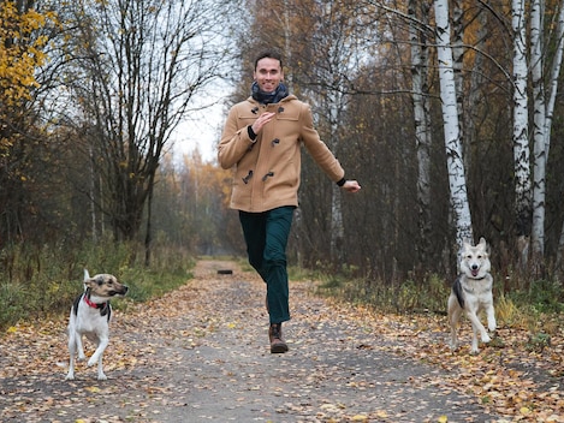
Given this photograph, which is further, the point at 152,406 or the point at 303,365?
the point at 303,365

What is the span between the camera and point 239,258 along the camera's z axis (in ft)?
180

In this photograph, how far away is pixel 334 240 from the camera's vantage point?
1004 inches

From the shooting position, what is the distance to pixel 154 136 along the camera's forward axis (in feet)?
78.7

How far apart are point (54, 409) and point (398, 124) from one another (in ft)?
45.2

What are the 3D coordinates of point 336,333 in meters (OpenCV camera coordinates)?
(0.72, 1.61, 10.18)

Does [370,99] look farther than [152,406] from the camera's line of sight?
Yes

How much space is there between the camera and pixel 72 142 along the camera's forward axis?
768 inches

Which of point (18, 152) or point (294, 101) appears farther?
point (18, 152)

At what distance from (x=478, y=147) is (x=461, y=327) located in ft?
20.5

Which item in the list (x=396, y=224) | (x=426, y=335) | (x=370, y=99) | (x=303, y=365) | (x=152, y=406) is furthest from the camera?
(x=370, y=99)

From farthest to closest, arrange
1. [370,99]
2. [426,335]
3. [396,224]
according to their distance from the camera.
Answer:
1. [370,99]
2. [396,224]
3. [426,335]

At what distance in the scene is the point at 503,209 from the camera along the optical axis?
51.1ft

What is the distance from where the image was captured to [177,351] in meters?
8.88

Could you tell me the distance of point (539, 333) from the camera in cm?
807

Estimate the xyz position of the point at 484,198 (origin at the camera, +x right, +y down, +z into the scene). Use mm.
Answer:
(3872, -242, 14809)

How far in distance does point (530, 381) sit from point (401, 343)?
2.70 m

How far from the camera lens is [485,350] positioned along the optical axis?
7.82m

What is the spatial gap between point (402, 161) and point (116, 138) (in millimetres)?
9664

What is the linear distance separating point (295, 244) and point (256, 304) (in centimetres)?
1862

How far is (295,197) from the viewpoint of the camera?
6565 millimetres

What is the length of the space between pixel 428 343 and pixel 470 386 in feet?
7.99

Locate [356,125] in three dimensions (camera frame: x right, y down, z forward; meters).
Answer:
(2.11, -2.43, 21.78)
